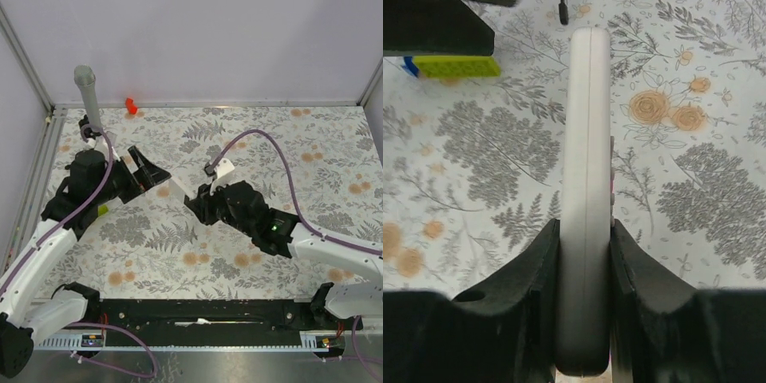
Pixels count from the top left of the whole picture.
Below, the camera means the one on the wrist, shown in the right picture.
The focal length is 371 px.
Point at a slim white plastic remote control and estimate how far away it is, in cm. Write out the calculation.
Pixel: (588, 127)
Opposite edges: (562, 201), (611, 202)
Apparent size = sqrt((611 - 562)**2 + (202 - 201)**2) = 49 px
Actual size ~ 1.6 cm
Depth = focal length * actual size / apparent size = 371 * 1.6 / 49 = 12.1 cm
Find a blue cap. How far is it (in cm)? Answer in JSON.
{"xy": [410, 65], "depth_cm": 43.1}
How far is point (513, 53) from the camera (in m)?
0.432
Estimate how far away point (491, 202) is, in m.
0.369
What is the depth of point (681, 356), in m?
0.037
